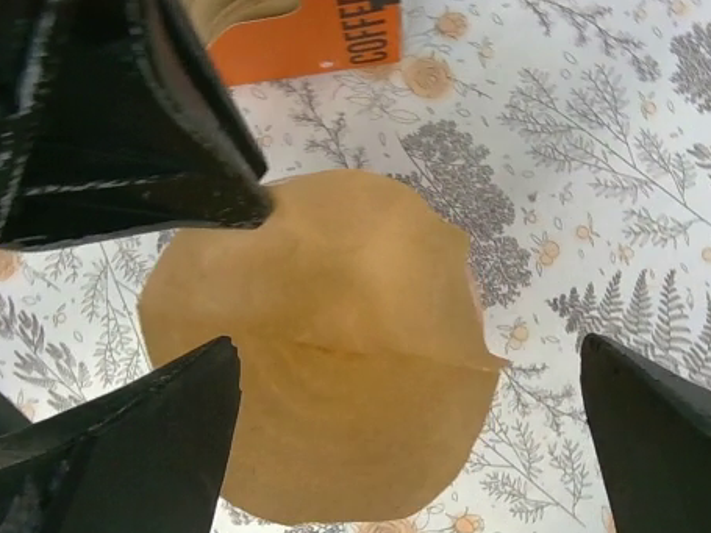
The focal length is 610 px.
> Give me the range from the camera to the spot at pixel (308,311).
21.3 centimeters
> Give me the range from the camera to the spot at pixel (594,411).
13.7 centimeters
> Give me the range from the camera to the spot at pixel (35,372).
42.3 centimeters
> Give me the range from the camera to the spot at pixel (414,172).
40.9 centimeters
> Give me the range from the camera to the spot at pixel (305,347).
21.4 centimeters
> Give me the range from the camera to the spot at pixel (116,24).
12.0 centimeters
